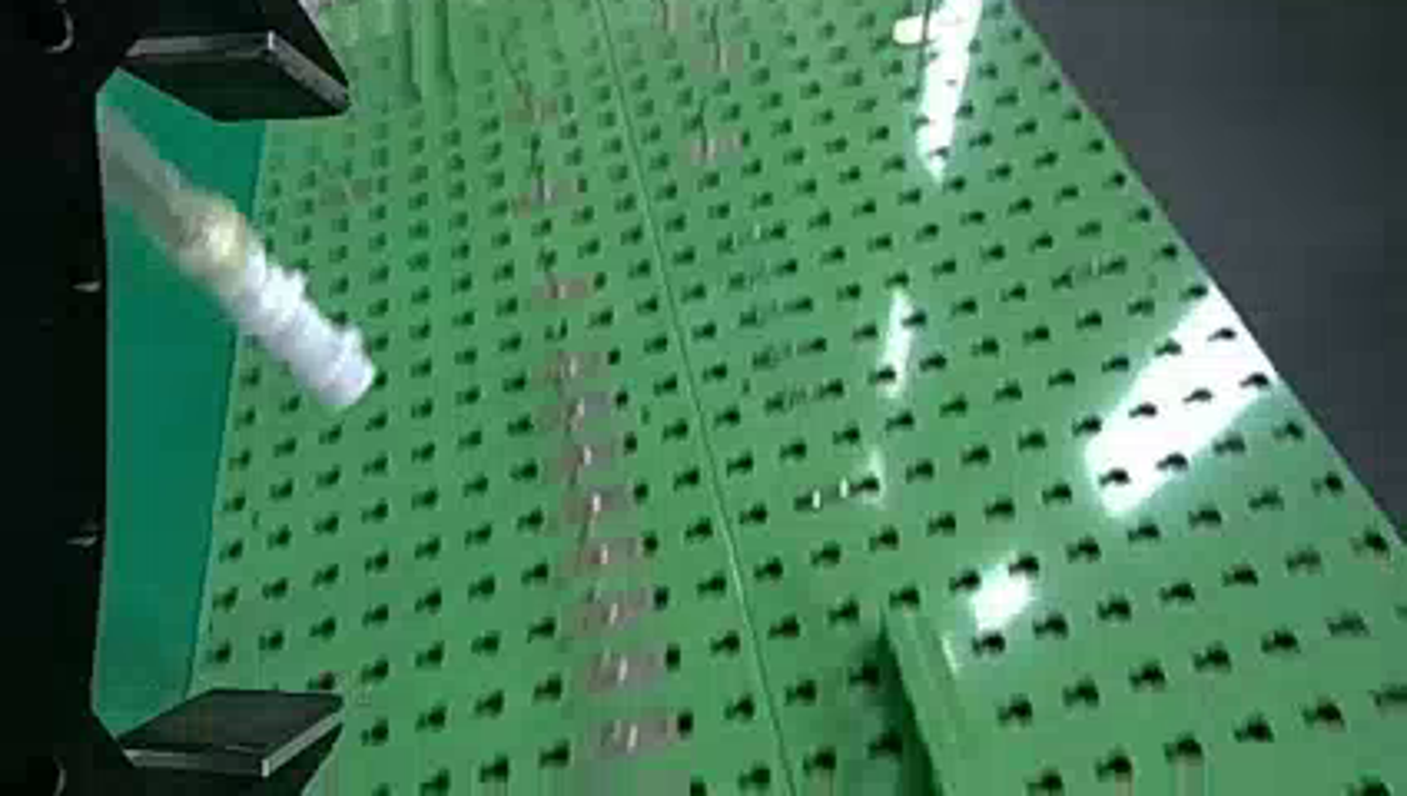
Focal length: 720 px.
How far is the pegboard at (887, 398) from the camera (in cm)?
69.9
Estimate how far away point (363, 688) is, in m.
0.608
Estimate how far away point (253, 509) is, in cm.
70.7
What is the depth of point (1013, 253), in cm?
71.1
